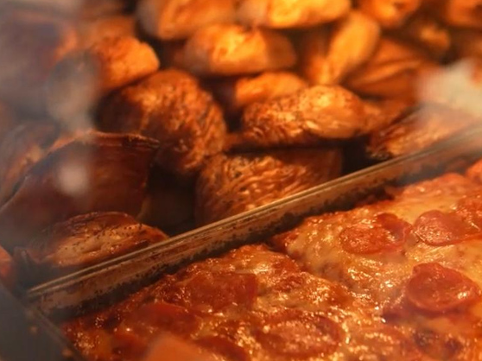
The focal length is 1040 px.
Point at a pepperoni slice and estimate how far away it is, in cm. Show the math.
Position in the image: (299, 334)
Opposite edges: (255, 332), (341, 336)
Apparent size = √((341 − 255)² + (336 − 332)²) = 86 px
Physical size ≈ 4.4 cm
Depth = focal length × physical size ÷ apparent size = 1040 × 4.4 ÷ 86 = 53.2 cm
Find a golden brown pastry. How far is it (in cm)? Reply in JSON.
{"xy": [76, 185], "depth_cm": 63.0}
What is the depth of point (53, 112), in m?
0.736
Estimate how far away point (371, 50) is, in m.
0.789
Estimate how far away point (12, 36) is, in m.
0.791
